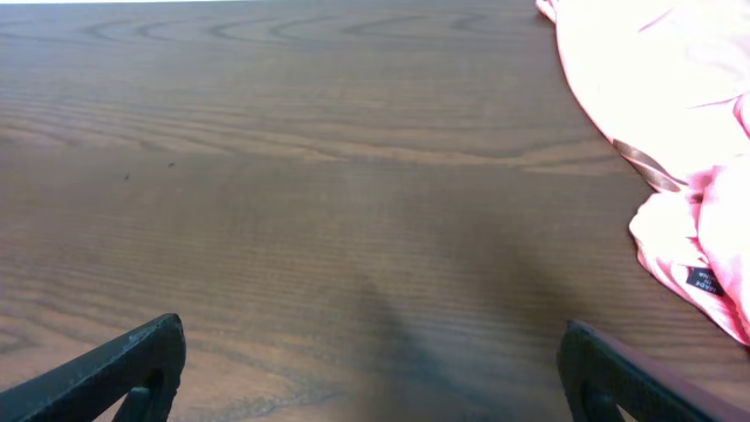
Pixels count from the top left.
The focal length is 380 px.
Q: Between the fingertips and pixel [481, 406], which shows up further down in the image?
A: In the image, pixel [481, 406] appears further down.
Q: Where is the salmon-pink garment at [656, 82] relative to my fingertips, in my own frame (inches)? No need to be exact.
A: 10 inches to the right, 1 inch up and 12 inches forward to get there.
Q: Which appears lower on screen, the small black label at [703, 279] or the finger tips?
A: The finger tips are lower in the photo.
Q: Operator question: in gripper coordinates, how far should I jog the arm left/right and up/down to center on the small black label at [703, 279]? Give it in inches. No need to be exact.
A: To center the small black label at [703, 279] on the tool axis, the gripper moves 7 inches to the right and 2 inches down.
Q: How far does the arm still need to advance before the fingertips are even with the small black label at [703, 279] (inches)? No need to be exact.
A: That'd be 4 inches.
